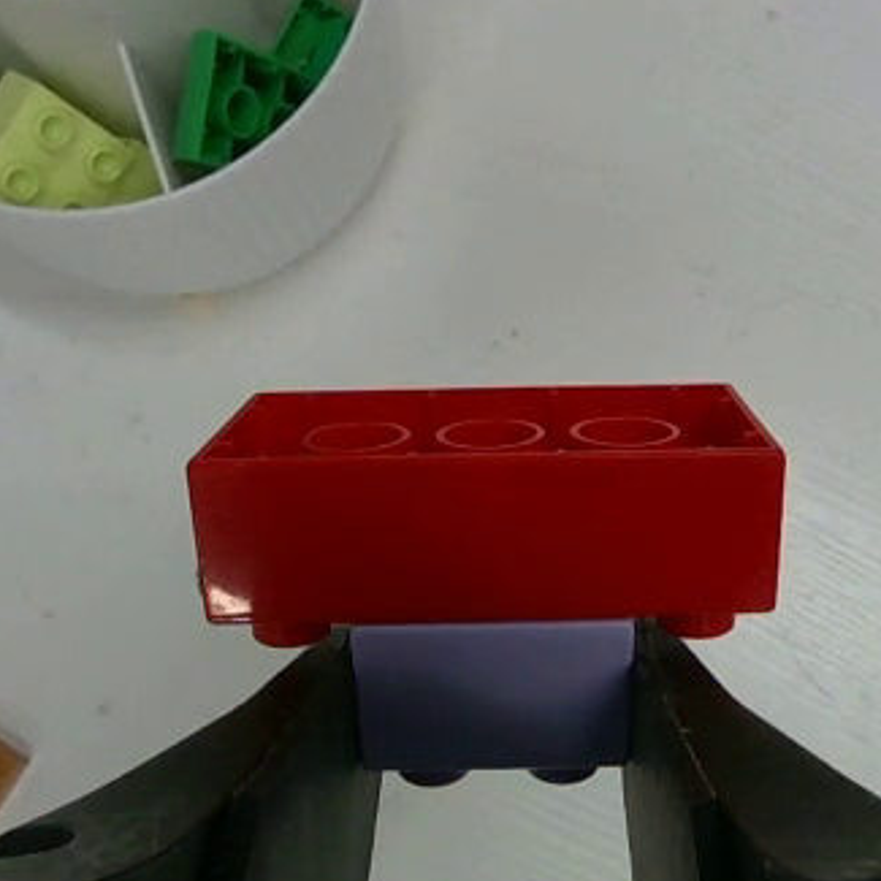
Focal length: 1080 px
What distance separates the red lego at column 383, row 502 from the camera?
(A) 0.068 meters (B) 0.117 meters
B
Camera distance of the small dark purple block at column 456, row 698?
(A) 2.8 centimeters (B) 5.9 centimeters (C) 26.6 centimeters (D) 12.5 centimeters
D
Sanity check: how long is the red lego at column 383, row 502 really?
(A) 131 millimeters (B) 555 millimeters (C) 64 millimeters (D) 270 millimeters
C
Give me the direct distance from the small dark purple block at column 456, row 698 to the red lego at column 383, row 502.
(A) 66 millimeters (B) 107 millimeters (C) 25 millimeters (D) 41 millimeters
C
